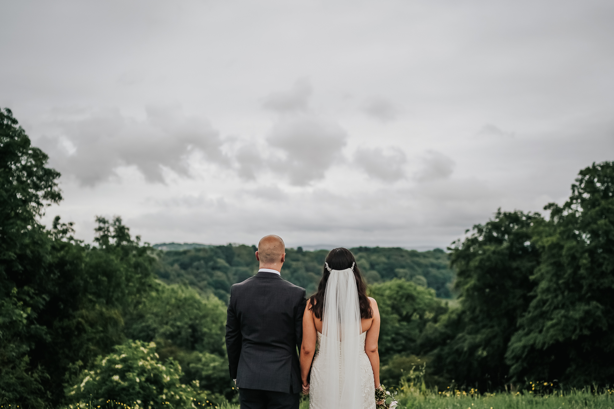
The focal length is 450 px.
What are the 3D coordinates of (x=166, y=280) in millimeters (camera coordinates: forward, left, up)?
(65250, 20202, -11019)

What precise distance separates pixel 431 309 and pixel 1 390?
109 feet

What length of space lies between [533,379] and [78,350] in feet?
67.9

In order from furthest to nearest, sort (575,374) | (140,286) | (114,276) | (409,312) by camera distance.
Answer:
(409,312) → (140,286) → (114,276) → (575,374)

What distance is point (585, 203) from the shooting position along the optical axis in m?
20.2

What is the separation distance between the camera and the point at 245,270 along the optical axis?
73.6 meters

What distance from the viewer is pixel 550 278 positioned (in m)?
20.4

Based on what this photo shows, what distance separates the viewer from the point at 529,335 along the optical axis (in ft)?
67.5

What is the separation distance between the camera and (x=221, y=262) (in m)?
76.7

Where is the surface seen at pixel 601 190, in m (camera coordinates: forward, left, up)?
(20.41, -13.28, 0.64)

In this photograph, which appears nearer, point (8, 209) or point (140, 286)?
point (8, 209)

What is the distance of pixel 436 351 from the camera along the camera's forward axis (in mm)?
28609

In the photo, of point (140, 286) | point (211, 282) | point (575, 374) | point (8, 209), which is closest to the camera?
point (8, 209)

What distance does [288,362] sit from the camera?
3.76 m

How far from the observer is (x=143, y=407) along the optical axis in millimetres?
7848

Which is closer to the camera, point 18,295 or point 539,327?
point 18,295

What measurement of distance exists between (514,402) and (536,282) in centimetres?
2067

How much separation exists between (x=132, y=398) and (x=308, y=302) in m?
5.24

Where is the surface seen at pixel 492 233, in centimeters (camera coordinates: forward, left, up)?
(2650, -1086, -171)

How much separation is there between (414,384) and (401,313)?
105 feet

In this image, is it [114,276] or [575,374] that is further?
[114,276]

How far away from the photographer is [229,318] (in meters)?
3.90

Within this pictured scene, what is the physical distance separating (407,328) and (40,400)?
27392 mm
